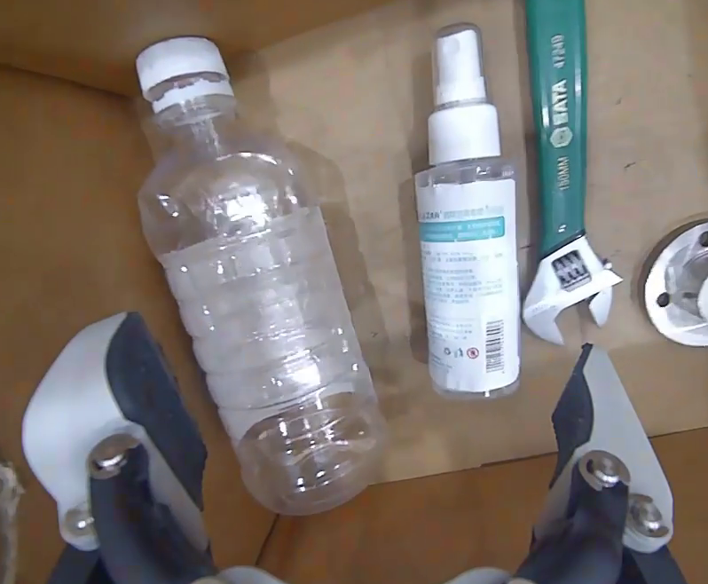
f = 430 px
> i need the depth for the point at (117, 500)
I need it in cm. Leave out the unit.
7.1
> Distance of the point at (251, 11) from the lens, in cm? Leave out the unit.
15.2
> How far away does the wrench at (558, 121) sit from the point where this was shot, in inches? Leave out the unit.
6.3
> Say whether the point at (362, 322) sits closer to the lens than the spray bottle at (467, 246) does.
nope
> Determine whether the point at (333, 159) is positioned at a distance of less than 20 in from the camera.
yep
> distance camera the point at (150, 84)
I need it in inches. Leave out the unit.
6.1
